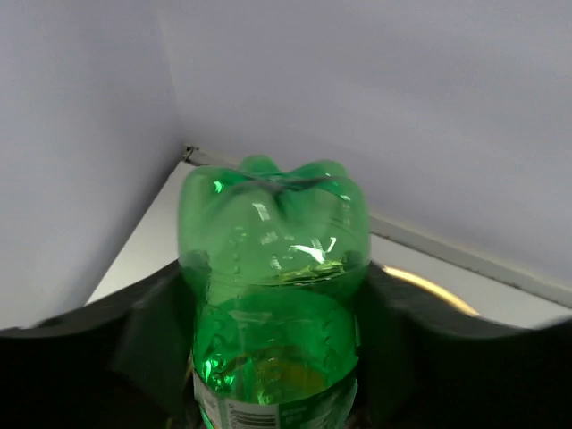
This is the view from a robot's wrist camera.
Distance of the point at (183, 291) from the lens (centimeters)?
11.9 cm

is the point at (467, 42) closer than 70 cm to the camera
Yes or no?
yes

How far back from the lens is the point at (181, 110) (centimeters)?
51.3 cm

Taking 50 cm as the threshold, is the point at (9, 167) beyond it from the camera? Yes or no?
no

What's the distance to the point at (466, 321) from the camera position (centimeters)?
7.4 cm

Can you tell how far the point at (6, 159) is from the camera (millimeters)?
285 mm

